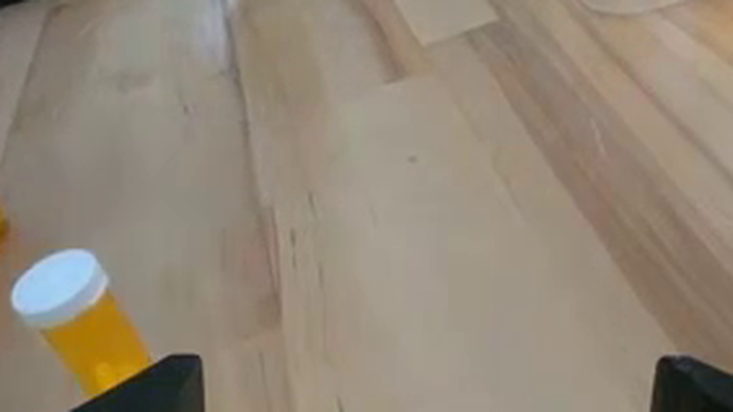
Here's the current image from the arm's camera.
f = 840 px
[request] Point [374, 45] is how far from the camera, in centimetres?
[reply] 43.9
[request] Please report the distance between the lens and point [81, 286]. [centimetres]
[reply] 23.7
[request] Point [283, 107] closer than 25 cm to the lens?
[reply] No.
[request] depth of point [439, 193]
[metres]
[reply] 0.324
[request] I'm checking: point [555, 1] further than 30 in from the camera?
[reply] No.
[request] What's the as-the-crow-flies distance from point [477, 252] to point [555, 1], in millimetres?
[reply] 183
